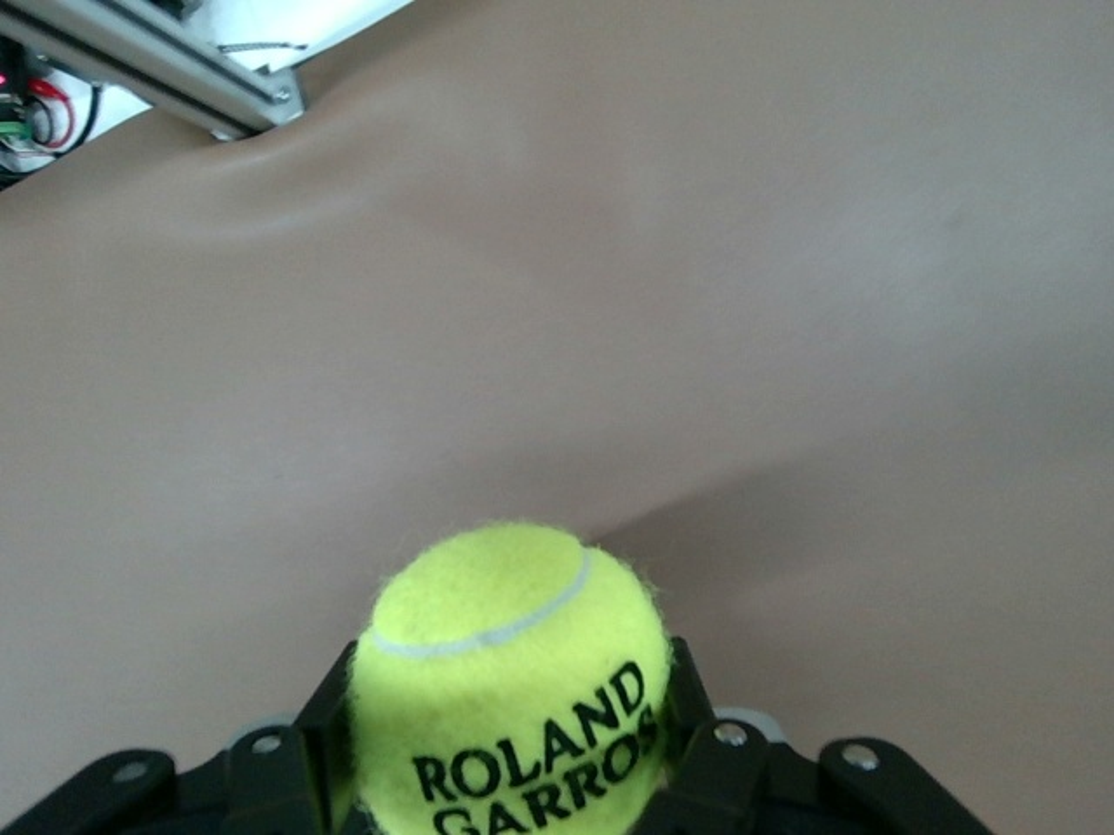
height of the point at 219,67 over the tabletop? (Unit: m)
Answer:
Around 0.063 meters.
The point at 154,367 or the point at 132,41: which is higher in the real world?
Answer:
The point at 132,41.
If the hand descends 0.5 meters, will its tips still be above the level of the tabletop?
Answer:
No.
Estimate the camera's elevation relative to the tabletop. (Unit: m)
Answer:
Around 0.477 meters.
